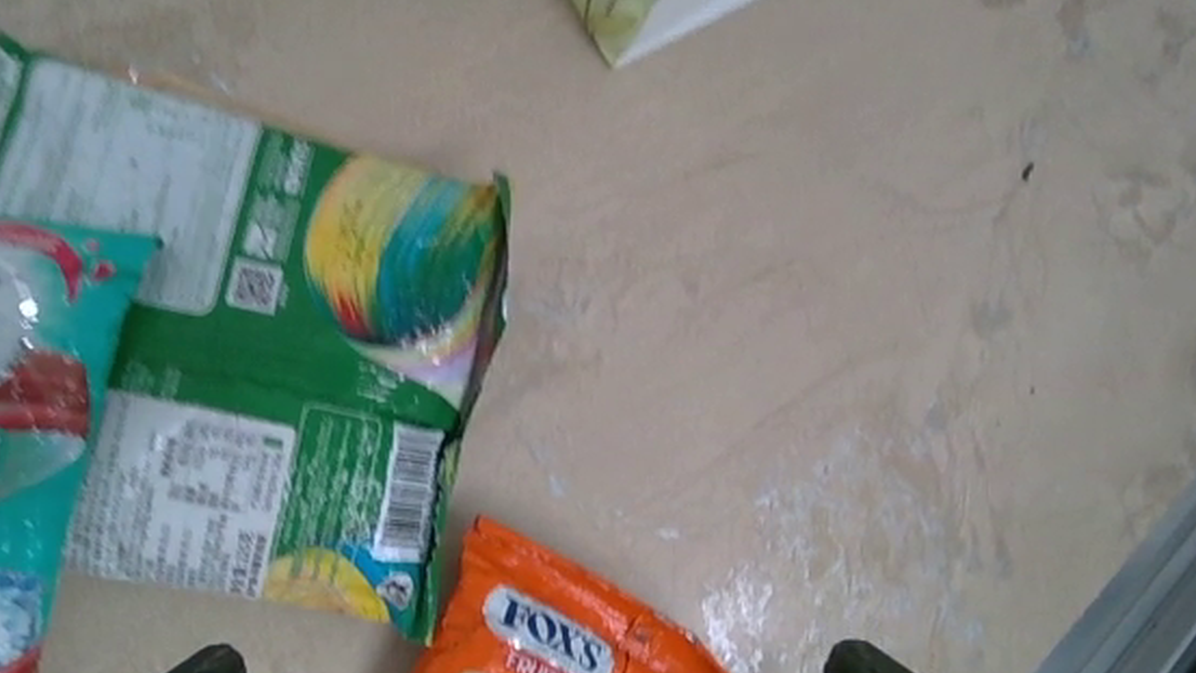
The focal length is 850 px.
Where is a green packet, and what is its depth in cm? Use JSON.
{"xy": [312, 332], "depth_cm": 21.7}
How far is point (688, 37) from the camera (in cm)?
32.0
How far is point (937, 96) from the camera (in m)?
0.362
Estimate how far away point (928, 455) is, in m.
0.330
